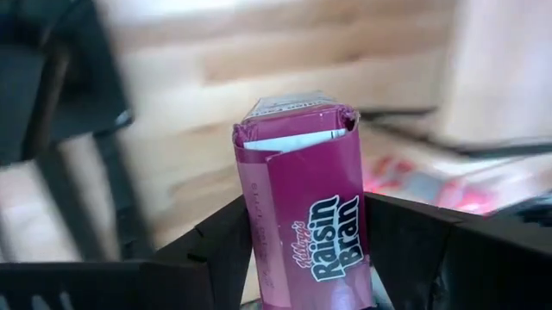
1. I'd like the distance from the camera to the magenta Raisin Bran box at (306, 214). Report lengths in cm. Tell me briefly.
Approximately 8.2 cm.
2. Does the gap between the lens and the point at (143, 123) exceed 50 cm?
no
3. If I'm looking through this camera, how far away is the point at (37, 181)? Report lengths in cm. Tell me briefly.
Roughly 23.7 cm from the viewpoint.
